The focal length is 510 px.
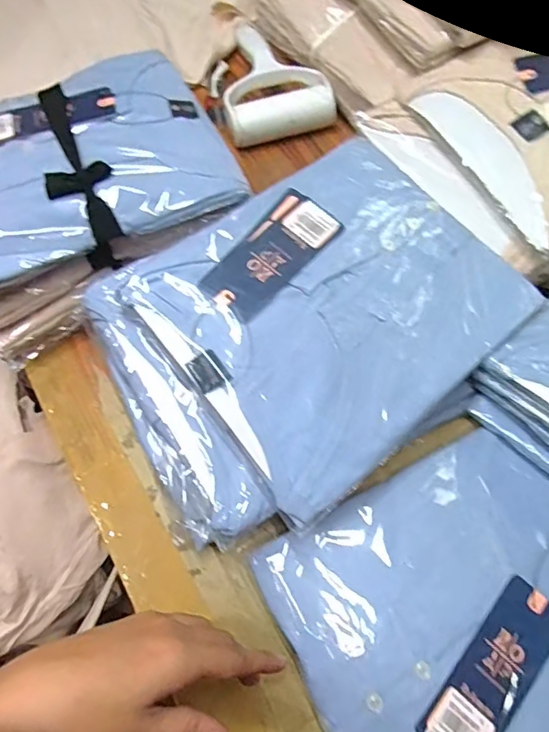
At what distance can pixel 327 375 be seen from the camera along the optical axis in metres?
0.358

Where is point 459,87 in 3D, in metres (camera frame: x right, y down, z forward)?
(0.167, -0.251, 0.455)

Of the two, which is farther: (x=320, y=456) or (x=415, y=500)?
(x=415, y=500)

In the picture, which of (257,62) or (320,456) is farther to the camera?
(257,62)

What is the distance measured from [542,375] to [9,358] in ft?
1.374

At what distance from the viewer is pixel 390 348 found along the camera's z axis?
0.370 m

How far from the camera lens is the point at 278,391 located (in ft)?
1.144

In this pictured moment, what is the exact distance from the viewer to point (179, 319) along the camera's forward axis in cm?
35.4

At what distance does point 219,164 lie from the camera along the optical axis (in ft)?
1.363

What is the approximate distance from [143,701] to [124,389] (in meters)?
0.196

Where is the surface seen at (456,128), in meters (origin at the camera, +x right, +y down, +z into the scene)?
(0.159, -0.208, 0.443)

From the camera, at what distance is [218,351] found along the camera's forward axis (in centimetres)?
34.9

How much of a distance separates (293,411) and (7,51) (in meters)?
0.622

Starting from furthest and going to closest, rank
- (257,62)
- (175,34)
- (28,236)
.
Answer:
(175,34) → (257,62) → (28,236)

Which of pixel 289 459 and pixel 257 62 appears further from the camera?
pixel 257 62

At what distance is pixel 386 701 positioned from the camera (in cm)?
31.9

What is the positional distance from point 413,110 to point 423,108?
0.010 m

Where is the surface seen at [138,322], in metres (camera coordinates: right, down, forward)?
(-0.095, -0.031, 0.354)

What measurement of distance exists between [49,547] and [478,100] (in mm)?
635

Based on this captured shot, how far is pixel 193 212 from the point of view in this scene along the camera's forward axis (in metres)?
0.397

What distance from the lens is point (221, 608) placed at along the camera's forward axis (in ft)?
1.210

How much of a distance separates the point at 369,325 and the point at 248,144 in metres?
0.288

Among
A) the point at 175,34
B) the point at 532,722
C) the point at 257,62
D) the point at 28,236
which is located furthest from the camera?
the point at 175,34
